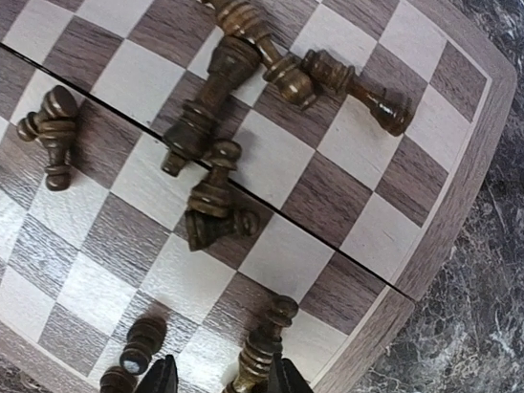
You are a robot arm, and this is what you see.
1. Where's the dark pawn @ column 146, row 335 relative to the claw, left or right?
Left.
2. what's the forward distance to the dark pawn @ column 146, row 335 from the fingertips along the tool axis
Roughly 2.9 cm.
